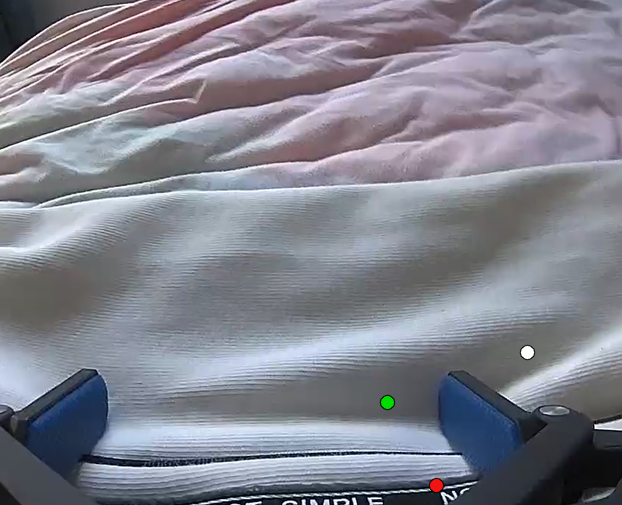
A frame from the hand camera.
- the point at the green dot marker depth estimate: 145mm
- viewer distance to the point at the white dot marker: 154mm
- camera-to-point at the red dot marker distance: 123mm
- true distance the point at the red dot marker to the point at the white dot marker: 53mm
